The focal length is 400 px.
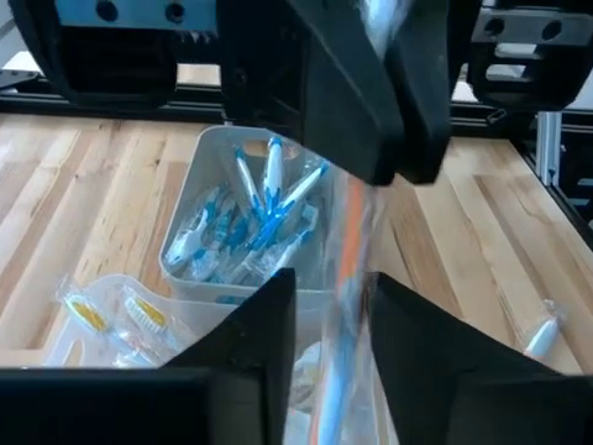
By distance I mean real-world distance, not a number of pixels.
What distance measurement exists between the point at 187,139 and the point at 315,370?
1.191ft

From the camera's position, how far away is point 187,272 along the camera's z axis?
27.3cm

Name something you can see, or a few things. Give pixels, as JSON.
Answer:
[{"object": "wrapped toothbrush", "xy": [345, 284]}]

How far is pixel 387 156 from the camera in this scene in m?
0.071

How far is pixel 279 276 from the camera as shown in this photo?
10.1 centimetres

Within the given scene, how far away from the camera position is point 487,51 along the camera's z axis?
0.142 meters

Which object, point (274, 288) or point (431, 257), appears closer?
point (274, 288)

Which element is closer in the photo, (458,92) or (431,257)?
(431,257)

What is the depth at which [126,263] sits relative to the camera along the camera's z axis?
378 millimetres

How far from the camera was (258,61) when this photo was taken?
0.116 metres

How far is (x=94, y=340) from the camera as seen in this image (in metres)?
0.232

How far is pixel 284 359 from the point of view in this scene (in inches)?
3.08

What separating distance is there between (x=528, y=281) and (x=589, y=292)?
0.208ft

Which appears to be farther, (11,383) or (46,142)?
(46,142)

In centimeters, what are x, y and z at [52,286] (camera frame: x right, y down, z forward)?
(-21.6, 5.6, 35.2)

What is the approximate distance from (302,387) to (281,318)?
218 millimetres

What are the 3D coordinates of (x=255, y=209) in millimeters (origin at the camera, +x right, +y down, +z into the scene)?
(-40, -12, 383)

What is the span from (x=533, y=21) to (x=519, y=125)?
0.524m
